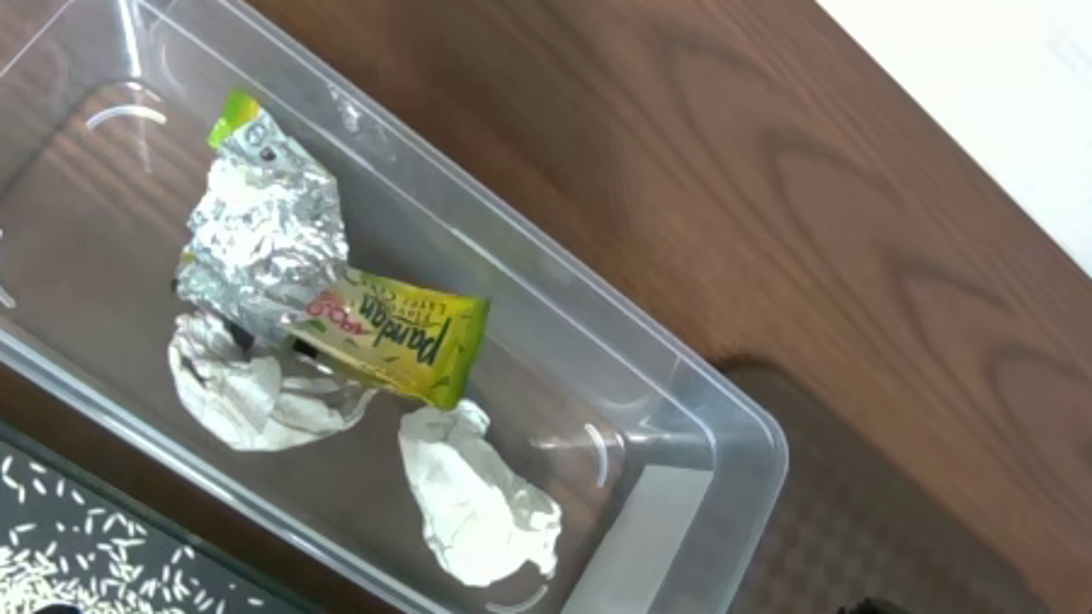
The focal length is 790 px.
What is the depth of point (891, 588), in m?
0.444
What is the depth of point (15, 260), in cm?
31.2
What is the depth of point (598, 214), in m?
0.404
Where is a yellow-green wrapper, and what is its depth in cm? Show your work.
Position in the image: (401, 331)
Edges: (317, 300), (474, 358)
Apparent size = sqrt((474 - 317)^2 + (358 - 300)^2) = 167 px
Physical size: about 6.7 cm
Distance = focal length * physical size / apparent size = 790 * 6.7 / 167 = 31.7 cm
